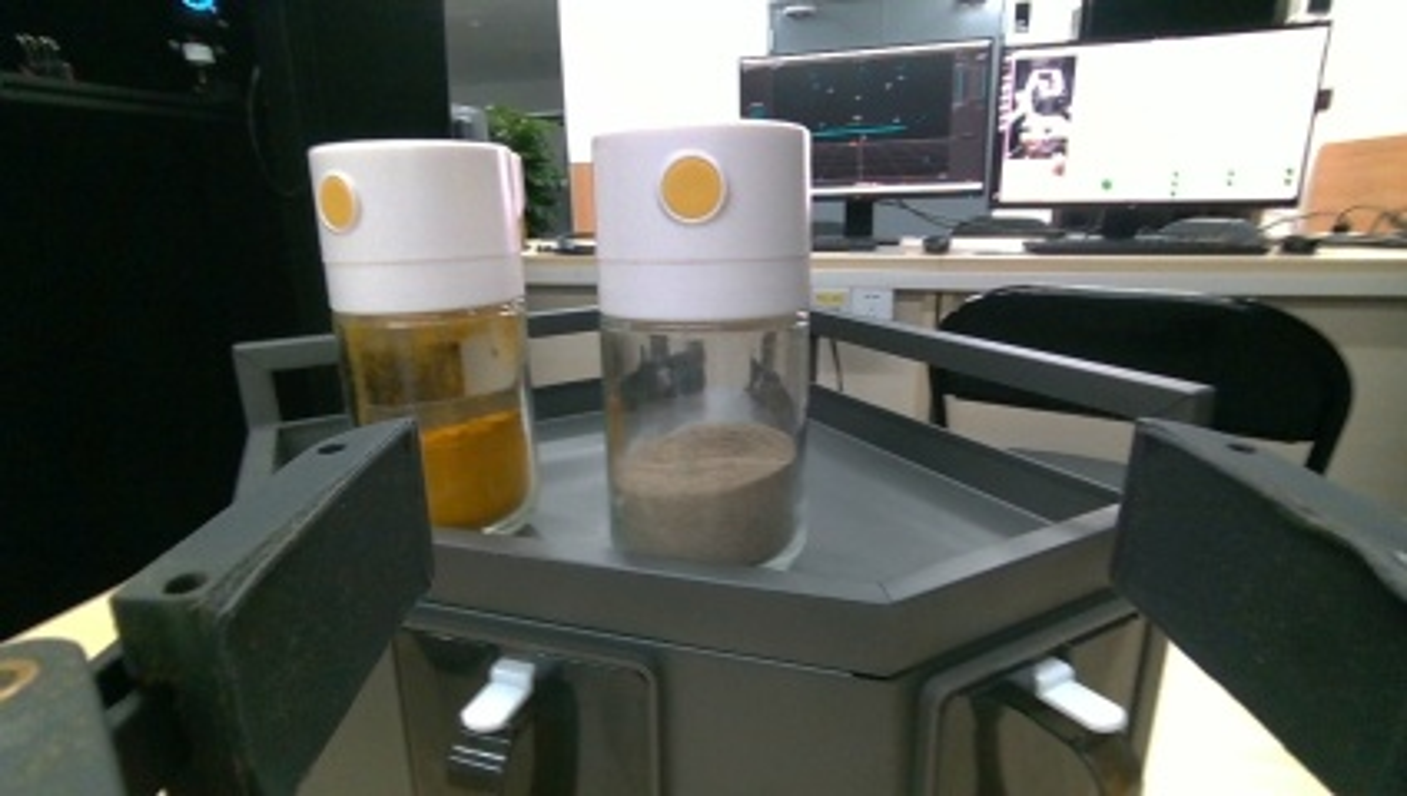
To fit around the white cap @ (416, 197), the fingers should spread six centimetres.
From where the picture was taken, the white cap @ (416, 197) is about twenty-two centimetres away.
